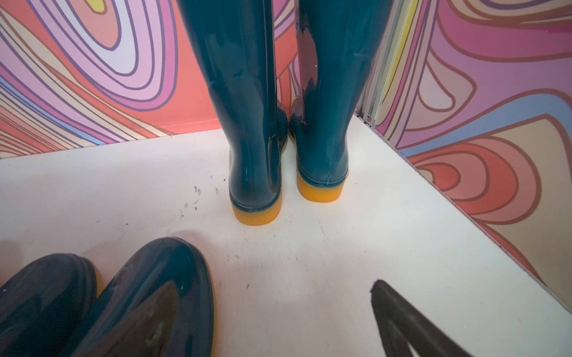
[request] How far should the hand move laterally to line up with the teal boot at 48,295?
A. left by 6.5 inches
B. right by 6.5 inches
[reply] A.
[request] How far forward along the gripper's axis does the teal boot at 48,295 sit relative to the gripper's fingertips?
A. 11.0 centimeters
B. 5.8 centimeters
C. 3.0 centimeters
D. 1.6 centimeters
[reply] C.
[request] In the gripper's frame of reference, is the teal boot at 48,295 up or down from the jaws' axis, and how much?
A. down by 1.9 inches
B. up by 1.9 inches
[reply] A.
